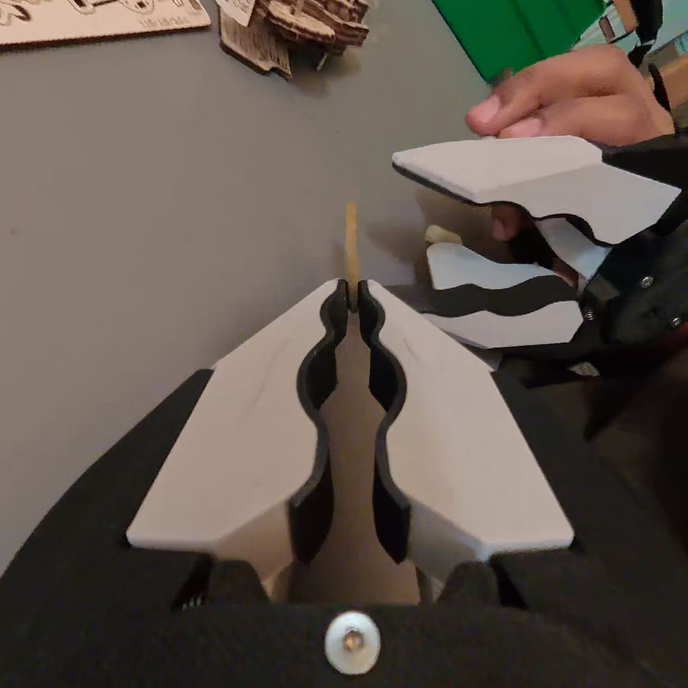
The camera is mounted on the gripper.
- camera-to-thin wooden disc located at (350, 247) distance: 14.4 centimetres.
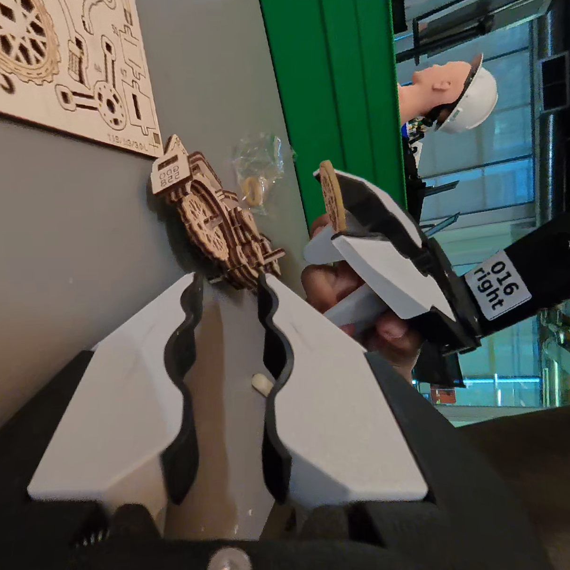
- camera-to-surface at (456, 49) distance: 542.0 centimetres.
